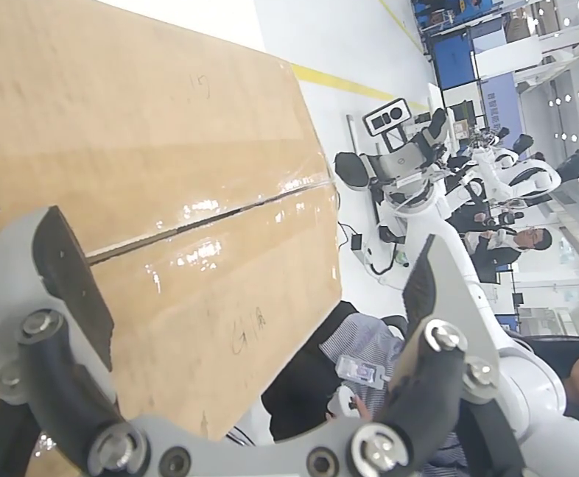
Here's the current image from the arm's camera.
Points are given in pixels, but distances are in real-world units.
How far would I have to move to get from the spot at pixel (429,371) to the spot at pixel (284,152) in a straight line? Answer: I'd say 215 millimeters.
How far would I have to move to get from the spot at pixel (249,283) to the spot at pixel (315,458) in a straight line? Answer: I'd say 151 millimeters.
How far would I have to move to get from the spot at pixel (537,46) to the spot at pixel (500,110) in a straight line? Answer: I'd say 1342 millimeters.
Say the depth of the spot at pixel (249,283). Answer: Looks like 211 millimeters.
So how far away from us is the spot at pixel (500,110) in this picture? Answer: It's roughly 6540 millimeters from the lens.
